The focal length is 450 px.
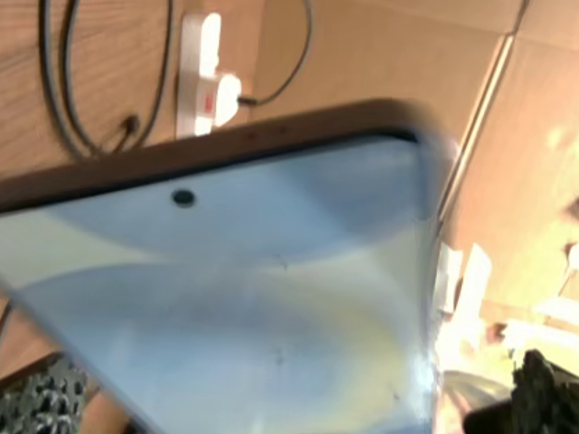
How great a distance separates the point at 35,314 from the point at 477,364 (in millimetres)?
1243

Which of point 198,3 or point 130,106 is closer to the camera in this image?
point 130,106

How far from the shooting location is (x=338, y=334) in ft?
0.284

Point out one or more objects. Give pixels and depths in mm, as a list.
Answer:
- strip (200, 90): 483 mm
- screen (247, 271): 73 mm

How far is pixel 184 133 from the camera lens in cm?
51.4

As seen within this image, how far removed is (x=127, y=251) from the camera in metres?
0.070

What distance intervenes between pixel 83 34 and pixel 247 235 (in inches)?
11.64

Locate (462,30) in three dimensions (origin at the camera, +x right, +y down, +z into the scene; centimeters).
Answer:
(31.1, -33.7, 80.1)

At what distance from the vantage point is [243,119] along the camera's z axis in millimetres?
859

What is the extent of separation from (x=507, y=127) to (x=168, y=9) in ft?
2.293

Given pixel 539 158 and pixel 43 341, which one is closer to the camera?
pixel 43 341

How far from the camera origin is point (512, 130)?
0.868 meters

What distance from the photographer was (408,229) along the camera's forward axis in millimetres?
68

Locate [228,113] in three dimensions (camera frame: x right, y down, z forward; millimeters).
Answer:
(-68, -115, 507)

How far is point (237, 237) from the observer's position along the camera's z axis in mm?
67

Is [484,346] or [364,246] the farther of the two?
[484,346]

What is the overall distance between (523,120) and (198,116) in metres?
0.664

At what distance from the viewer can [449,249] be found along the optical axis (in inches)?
39.64
